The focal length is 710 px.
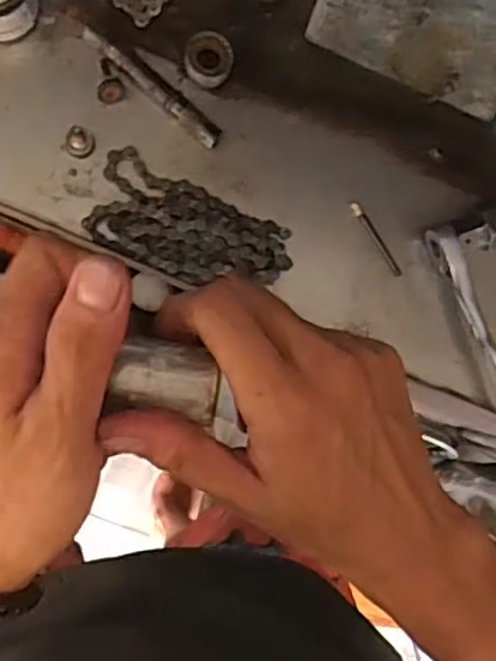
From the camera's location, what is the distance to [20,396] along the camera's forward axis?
0.252 m

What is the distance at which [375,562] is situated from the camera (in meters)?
0.276

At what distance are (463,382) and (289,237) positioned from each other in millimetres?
176

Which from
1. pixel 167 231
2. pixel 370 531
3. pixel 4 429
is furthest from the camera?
pixel 167 231

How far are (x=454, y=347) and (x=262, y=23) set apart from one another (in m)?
0.282

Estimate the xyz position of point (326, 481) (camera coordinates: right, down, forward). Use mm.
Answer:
(30, 57, 263)

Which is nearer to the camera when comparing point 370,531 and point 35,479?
point 35,479

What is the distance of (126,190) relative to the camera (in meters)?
0.533

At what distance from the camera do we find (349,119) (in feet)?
1.809

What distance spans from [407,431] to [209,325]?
0.324 feet

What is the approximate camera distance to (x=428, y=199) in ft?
1.819

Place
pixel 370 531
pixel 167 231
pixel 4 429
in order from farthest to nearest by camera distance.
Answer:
pixel 167 231 → pixel 370 531 → pixel 4 429

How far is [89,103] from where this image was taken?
1.758 feet

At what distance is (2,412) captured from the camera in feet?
0.809

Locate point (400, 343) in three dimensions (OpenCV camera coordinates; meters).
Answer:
(0.117, 0.010, 0.543)

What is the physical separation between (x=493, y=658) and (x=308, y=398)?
0.145 meters

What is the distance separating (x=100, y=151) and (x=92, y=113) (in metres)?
0.028

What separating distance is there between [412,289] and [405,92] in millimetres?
148

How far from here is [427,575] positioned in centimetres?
28.5

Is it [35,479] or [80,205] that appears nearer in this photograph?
[35,479]

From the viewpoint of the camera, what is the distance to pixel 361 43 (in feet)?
1.807

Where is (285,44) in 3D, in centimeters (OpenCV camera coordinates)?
(2.8, -20.8, 54.6)
